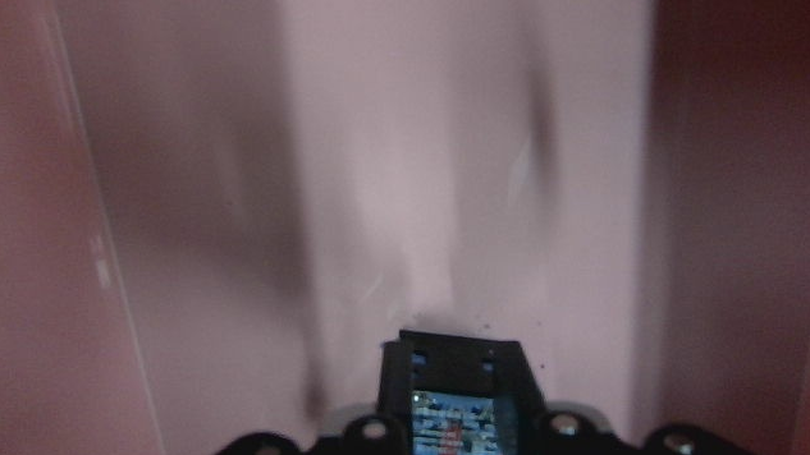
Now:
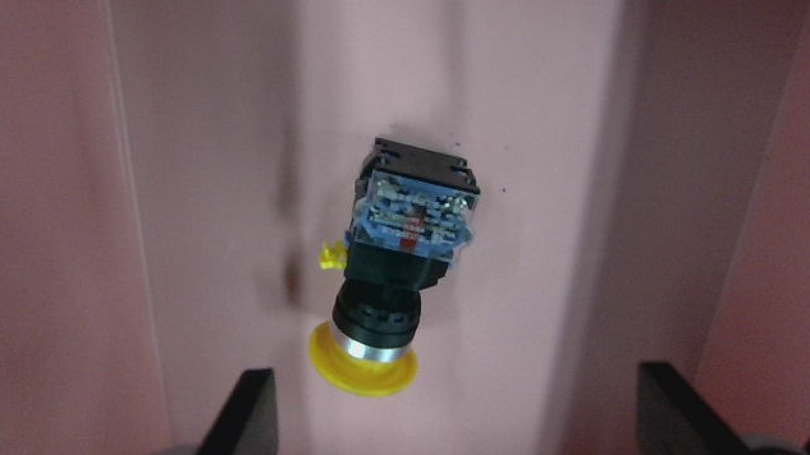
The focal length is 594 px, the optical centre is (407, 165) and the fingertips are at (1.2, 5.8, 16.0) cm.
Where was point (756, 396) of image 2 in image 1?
out of view
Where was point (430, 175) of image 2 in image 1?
[462, 384]
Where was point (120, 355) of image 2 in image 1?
out of view
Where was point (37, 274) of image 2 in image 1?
out of view
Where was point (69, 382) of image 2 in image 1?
out of view
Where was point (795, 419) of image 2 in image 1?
out of view
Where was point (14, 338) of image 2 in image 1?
out of view
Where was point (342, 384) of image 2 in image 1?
out of view
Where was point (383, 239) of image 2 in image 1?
out of view
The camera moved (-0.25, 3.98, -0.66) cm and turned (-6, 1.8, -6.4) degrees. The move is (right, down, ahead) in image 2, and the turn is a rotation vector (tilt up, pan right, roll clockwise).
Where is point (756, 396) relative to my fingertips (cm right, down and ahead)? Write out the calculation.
In image 1: out of view, so can't triangulate
Depth ≈ 21.3 cm
Right of the camera = (x − centre x) × depth / focal length = (756 − 407) × 21.3 / 594 = 12.5 cm
Down from the camera = (y − centre y) × depth / focal length = (396 − 165) × 21.3 / 594 = 8.3 cm
Offset = (right, down, depth) − fingertips = (12.5, 8.3, 21.3) − (1.2, 5.8, 16.0) = (11.3, 2.5, 5.3) cm
If I closed now, would that point be between the fingertips? no
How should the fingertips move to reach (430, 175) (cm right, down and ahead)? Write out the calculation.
In image 1: (462, 384)
Lens distortion: small
With the camera's turn undone = (462, 384) rotated by (6, -1.8, 6.4) degrees = (421, 319)
Shift in y = 319 − 175 = 144 px
Pixels from centre = 319 − 165 = 154 px
Depth = (focal length × move down − pixels from centre × move ahead) / shift = (594 × 3.98 − 154 × (-0.66)) / 144 = (2364.12 − (-101.64)) / 144 = 2465.76 / 144 = 17.1 cm
Right of the camera = (x − centre x) × depth / focal length = (430 − 407) × 17.1 / 594 = 0.7 cm
Down from the camera = (y − centre y) × depth / focal length = (175 − 165) × 17.1 / 594 = 0.3 cm
Offset = (right, down, depth) − fingertips = (0.7, 0.3, 17.1) − (1.2, 5.8, 16.0) = (-0.5, -5.5, 1.1) cm
If I closed now, would that point be between the fingertips? no
